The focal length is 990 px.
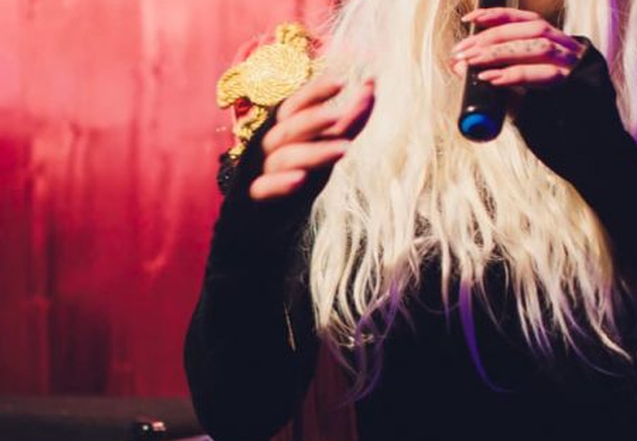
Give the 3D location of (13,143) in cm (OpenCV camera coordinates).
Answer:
(-78, -20, 248)

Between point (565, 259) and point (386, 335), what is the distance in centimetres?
19

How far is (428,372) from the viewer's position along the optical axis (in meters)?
0.92

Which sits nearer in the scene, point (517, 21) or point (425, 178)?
point (517, 21)

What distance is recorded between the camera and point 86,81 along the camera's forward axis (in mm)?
2585

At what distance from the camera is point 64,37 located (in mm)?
2561

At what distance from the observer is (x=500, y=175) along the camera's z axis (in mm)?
1024

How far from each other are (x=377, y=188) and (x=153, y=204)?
1.69 m

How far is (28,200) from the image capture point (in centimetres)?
249

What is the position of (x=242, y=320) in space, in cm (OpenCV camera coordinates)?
(-7, 9, 86)

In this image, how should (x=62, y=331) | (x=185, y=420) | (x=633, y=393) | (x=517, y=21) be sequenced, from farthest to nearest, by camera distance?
(x=62, y=331)
(x=185, y=420)
(x=633, y=393)
(x=517, y=21)

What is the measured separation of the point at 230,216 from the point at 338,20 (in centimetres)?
50

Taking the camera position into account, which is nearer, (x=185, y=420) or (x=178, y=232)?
(x=185, y=420)

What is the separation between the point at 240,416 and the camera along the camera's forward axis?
2.97 ft

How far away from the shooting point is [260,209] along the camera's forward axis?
805 millimetres

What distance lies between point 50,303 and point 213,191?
1.84 ft

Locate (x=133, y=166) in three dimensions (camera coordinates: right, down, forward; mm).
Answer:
(-497, -146, 2635)

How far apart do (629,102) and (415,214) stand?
0.25m

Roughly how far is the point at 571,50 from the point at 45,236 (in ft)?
6.36

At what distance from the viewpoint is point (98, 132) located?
2592 millimetres

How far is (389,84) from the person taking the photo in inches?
44.0

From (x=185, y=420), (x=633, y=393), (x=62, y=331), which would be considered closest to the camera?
(x=633, y=393)
